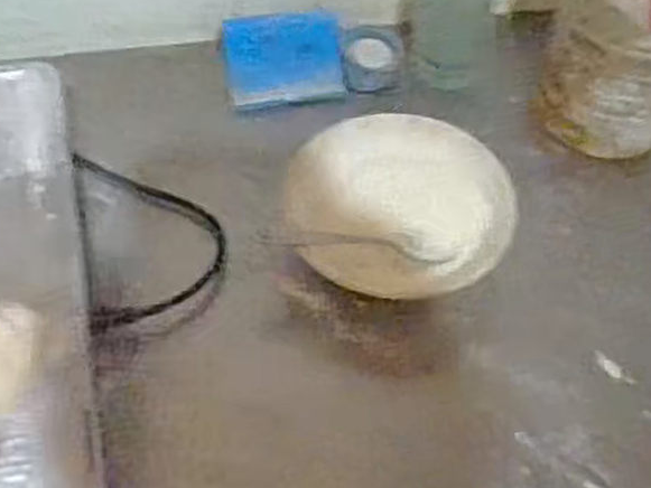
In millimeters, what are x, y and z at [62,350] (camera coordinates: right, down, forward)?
(-148, 60, 525)

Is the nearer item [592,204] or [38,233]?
[38,233]

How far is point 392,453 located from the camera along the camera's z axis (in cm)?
61.5

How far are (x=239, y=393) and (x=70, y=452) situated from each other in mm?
140

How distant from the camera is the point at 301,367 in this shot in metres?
0.644

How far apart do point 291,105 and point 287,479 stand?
31.7 centimetres

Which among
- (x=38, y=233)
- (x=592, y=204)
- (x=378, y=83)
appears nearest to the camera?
(x=38, y=233)

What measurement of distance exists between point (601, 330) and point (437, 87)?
10.12 inches

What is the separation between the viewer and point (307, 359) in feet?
2.121

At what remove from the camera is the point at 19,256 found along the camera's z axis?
556mm

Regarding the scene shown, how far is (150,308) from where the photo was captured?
0.654m

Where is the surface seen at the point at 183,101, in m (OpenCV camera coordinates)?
(-0.128, -0.133, 0.827)

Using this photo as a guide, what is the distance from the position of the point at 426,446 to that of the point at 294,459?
9.1cm

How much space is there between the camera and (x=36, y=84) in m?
0.631

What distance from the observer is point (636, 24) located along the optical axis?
2.072 ft

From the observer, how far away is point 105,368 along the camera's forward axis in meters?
0.625

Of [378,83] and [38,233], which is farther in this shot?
[378,83]

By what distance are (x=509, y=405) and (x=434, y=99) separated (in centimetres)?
29.2

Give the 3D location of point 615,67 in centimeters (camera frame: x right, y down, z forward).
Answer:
(22.3, -13.6, 65.8)

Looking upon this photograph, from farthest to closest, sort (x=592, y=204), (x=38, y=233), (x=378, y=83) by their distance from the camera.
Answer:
(x=378, y=83), (x=592, y=204), (x=38, y=233)

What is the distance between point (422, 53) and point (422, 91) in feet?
0.108

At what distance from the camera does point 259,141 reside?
763 millimetres
